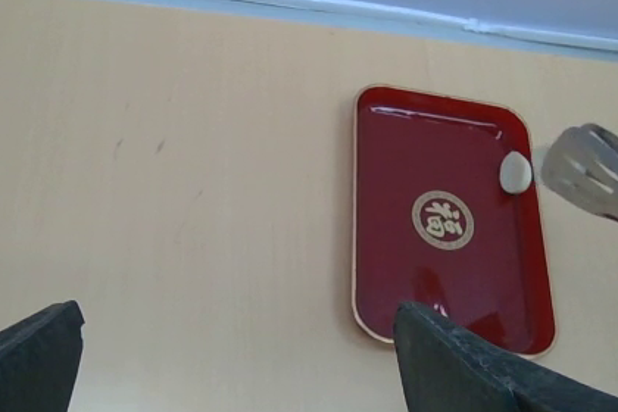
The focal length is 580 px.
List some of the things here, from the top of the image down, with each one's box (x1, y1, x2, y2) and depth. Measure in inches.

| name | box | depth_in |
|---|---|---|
| red tray | [353, 87, 556, 355] | 19.2 |
| white oval object | [499, 152, 533, 194] | 19.9 |

